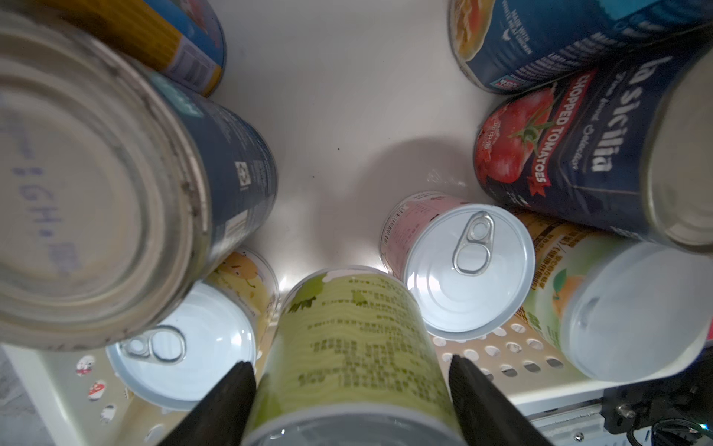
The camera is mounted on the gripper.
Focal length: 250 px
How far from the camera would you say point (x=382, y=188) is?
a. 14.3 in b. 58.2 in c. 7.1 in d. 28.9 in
c
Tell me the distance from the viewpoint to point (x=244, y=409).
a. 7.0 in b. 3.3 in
b
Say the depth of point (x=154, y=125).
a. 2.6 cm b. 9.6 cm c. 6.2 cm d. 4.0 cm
c
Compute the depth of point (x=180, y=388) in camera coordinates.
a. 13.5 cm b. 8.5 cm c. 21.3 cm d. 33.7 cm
a
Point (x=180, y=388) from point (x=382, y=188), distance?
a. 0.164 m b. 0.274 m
a
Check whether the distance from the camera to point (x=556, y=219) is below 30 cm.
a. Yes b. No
a
